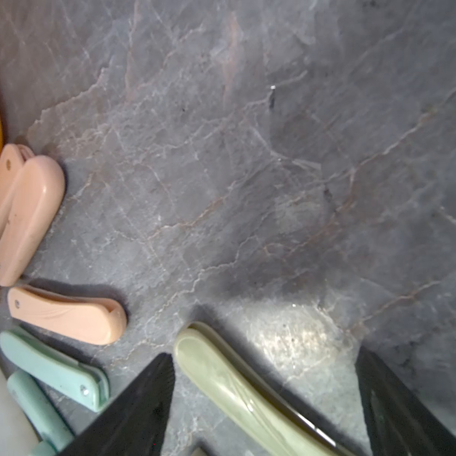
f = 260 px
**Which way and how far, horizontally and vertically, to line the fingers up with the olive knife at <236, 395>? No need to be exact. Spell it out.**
Left by one centimetre, down by two centimetres

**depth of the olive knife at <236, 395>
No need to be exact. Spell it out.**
Eleven centimetres

